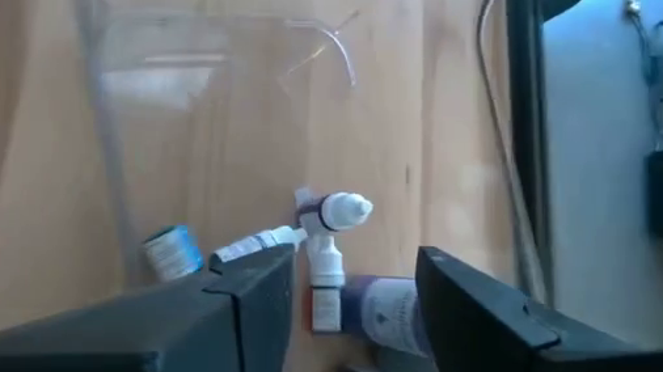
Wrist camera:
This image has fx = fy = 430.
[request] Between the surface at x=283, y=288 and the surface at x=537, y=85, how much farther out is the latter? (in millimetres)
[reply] 256 mm.
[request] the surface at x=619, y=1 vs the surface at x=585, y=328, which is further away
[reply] The surface at x=619, y=1.
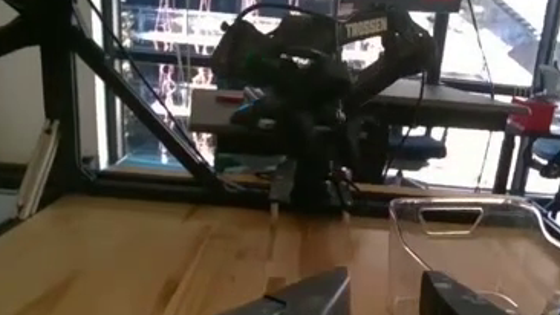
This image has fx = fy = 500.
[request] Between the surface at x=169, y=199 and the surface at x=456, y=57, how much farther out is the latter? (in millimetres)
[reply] 2639 mm.
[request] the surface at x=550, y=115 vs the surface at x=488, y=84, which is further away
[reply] The surface at x=488, y=84.
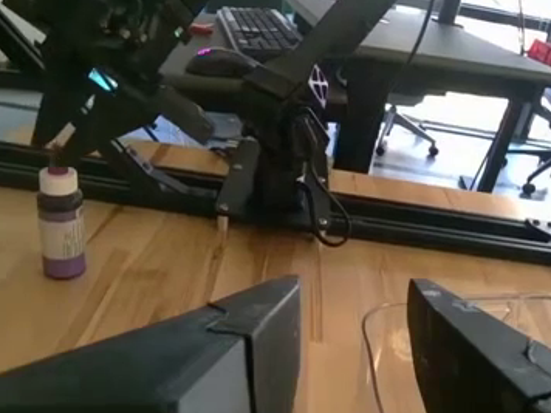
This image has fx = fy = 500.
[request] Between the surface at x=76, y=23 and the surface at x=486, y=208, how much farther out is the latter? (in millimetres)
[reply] 303 mm.
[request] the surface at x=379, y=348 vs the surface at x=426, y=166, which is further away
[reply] The surface at x=426, y=166.
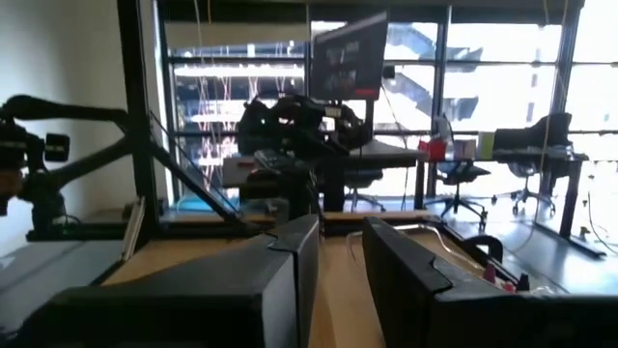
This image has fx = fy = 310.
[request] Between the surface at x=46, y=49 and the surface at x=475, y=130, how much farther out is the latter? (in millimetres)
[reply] 1179 mm.
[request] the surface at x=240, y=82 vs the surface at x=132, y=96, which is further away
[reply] The surface at x=240, y=82.
